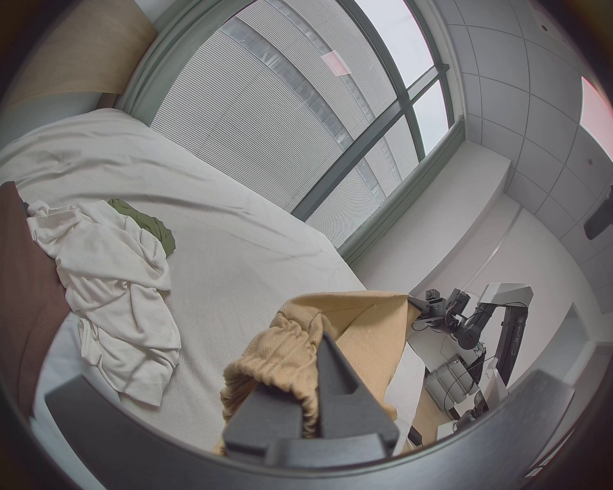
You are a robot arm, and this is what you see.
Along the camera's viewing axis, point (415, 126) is 1.4 meters out.
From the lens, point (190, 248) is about 0.3 meters away.
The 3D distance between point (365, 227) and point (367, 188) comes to 0.5 meters.
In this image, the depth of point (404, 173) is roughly 1.7 meters.
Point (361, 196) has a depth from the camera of 1.7 meters.
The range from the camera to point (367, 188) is 1.6 meters.
